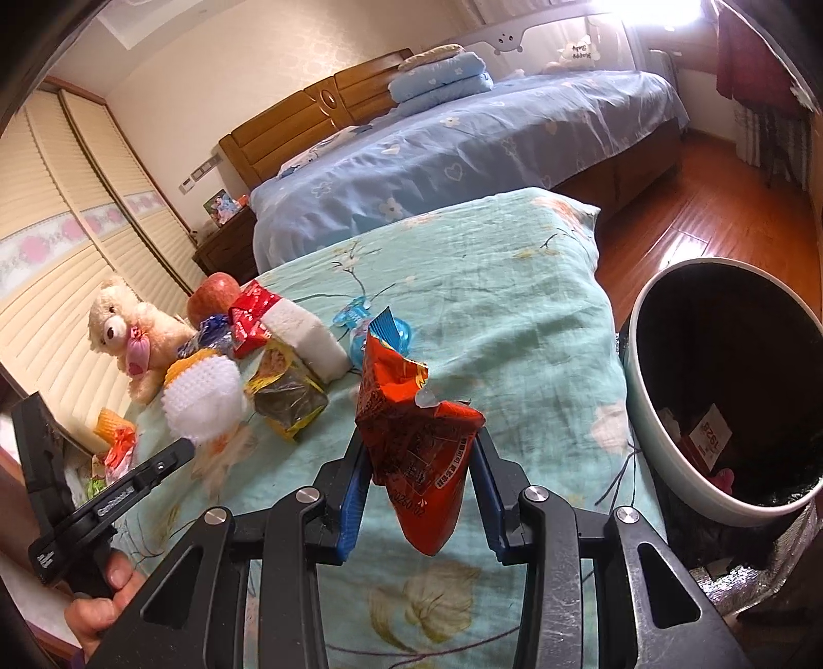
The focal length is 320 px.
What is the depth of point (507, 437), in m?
0.145
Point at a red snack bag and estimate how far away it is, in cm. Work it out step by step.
Position in the image: (418, 449)
Edge pixels: (360, 433), (467, 463)
Apparent size = √((467 − 360)² + (463 − 433)²) = 111 px
Physical size ≈ 3.7 cm
Depth = focal length × physical size / apparent size = 320 × 3.7 / 111 = 10.7 cm
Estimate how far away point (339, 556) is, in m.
0.064
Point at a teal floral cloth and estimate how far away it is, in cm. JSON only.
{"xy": [498, 294], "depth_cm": 20.9}
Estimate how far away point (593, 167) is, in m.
0.670
